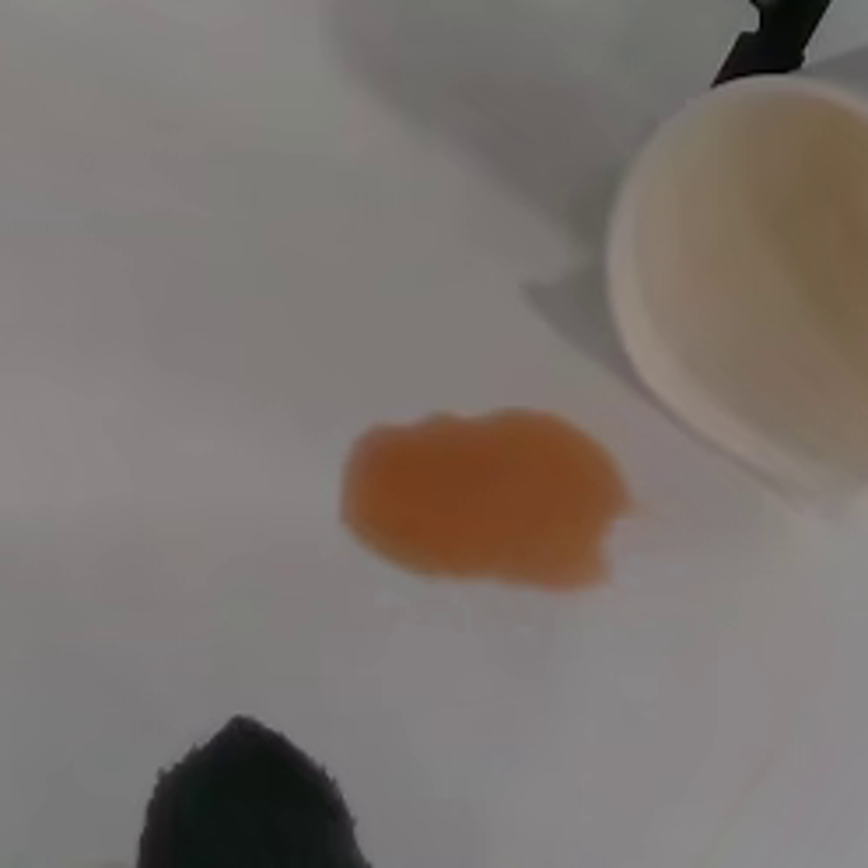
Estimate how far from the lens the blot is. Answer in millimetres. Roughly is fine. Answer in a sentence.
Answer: It's roughly 352mm from the lens.
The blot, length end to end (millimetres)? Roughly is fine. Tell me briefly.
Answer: Around 47mm, longest side.
